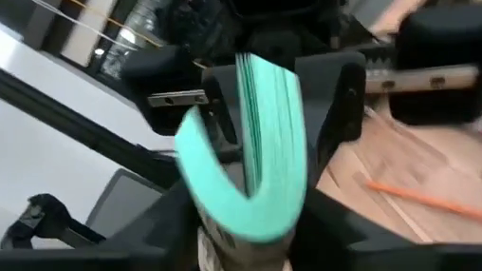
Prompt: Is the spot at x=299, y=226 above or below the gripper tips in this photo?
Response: Below.

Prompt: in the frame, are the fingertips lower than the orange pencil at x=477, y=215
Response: No.

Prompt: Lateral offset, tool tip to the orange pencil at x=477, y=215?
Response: Right: 26.2 cm.

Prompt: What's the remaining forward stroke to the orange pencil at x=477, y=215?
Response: ~16.6 cm.

